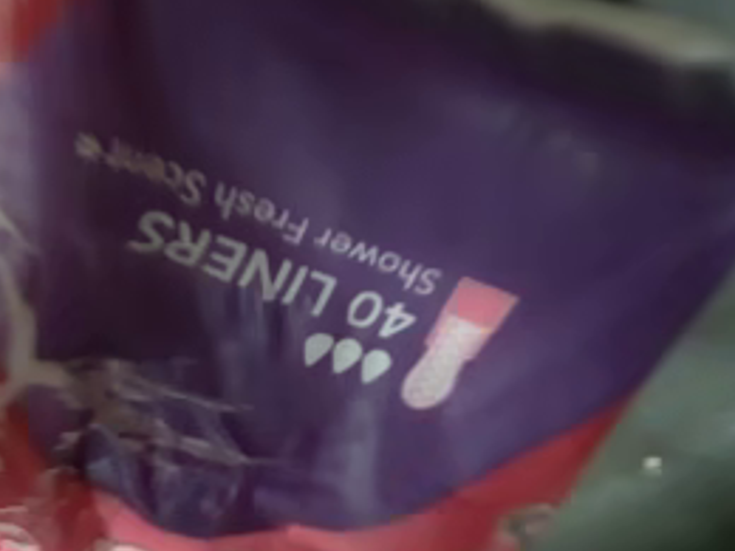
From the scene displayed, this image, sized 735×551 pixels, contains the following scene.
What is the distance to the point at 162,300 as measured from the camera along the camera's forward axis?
110 mm

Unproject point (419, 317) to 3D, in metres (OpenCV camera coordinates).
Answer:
(0.006, 0.005, 0.113)

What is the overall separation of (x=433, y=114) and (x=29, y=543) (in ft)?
0.247

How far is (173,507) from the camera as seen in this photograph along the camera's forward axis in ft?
0.393

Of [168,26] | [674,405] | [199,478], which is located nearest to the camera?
[168,26]

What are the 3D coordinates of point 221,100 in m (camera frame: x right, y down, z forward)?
(-0.016, -0.019, 0.102)

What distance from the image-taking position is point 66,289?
0.109 metres

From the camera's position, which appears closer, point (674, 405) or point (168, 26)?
point (168, 26)

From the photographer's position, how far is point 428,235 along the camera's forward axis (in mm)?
109

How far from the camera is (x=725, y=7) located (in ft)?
0.444

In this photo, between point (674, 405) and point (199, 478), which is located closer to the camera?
point (199, 478)

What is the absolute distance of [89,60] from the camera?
9.8cm

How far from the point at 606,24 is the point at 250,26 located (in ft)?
0.200

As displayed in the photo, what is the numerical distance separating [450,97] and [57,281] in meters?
0.051

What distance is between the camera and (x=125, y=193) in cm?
10.4

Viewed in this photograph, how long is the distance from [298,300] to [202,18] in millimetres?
34

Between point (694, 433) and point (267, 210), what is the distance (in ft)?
0.343

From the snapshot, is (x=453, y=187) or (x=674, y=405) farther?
(x=674, y=405)

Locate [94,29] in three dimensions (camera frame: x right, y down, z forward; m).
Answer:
(-0.029, -0.026, 0.097)

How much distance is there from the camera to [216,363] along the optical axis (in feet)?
0.373

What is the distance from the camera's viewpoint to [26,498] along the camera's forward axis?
0.116 metres

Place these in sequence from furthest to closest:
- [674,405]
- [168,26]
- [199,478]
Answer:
[674,405] → [199,478] → [168,26]
